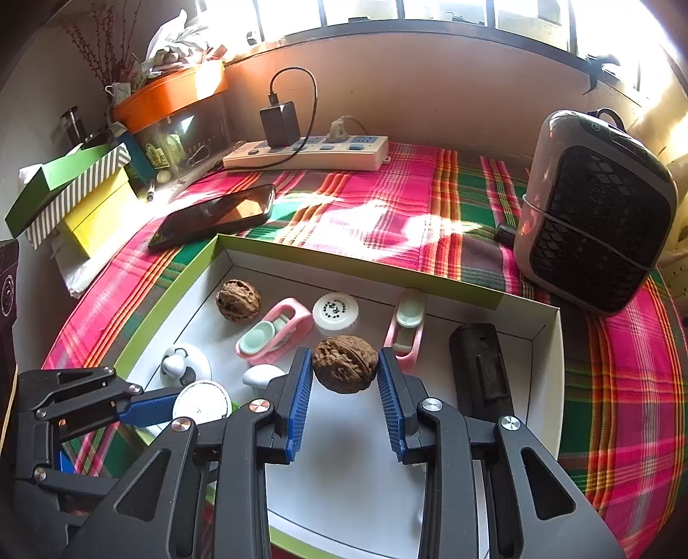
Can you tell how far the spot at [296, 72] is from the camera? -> It's 0.363 m away.
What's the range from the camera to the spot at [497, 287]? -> 0.168 m, roughly.
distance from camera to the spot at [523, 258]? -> Maybe 0.156 m.
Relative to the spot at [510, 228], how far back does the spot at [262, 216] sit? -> 0.047 m more distance.
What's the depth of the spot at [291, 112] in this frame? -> Close to 0.317 m.
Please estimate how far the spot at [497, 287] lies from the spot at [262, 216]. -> Looks like 0.219 m.
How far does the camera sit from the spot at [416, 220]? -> Roughly 0.229 m.
